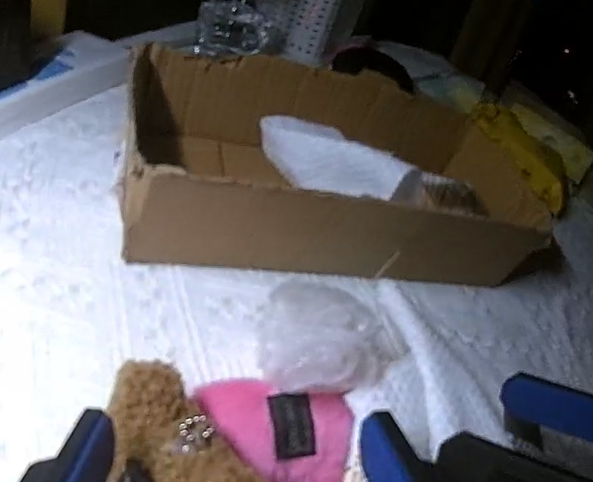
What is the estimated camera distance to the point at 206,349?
20.3 centimetres

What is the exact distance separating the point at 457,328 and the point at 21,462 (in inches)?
9.73

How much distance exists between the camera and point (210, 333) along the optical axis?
0.689 feet

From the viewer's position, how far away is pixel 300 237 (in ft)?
0.751

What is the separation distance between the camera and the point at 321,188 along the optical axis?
25.7 cm

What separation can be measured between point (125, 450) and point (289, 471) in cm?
6.0

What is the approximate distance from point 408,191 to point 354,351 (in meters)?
0.102

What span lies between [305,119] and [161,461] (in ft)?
0.829

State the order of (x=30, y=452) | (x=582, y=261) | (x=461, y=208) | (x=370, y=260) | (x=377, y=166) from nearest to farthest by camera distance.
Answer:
(x=30, y=452), (x=377, y=166), (x=370, y=260), (x=461, y=208), (x=582, y=261)

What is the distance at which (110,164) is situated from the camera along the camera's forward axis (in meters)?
0.270

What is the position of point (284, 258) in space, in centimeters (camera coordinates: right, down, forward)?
(-0.6, 0.9, 24.1)

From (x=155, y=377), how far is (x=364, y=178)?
149 mm

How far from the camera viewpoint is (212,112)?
29.7cm

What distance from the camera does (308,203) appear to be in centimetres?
20.5

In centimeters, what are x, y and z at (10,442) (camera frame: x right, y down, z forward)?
(-10.7, 7.4, 13.8)

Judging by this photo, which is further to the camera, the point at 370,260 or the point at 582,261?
the point at 582,261

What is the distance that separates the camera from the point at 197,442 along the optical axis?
0.125 metres

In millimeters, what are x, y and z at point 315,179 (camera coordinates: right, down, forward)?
(11, -34, 259)

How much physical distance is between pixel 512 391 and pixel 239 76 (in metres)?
0.237

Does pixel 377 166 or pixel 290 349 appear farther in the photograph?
pixel 377 166

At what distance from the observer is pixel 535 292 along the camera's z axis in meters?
0.338

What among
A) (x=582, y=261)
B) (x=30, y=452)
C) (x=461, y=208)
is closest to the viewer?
(x=30, y=452)

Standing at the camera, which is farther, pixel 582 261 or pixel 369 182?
pixel 582 261
